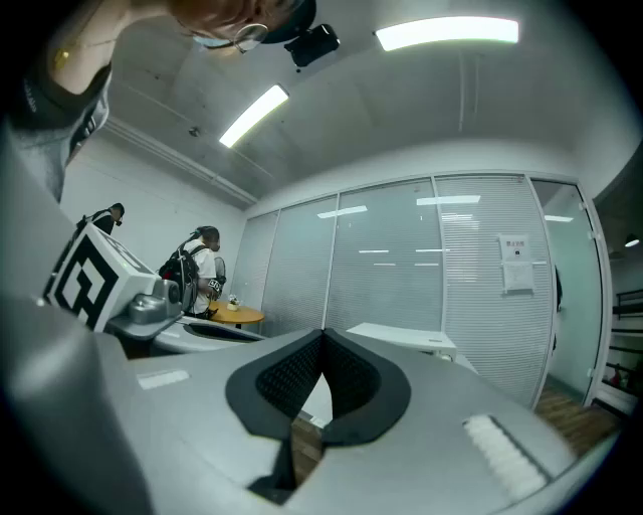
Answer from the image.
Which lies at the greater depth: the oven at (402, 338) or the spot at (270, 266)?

the spot at (270, 266)

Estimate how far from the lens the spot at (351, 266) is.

Looks like 149 cm.

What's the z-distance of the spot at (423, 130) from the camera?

That's 137 cm.

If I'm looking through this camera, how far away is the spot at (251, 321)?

141 cm or so.

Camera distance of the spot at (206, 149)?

204 cm or so.

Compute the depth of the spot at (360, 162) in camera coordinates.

Depth: 178 cm.

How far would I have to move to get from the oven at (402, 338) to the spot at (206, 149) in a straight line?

About 369 cm.

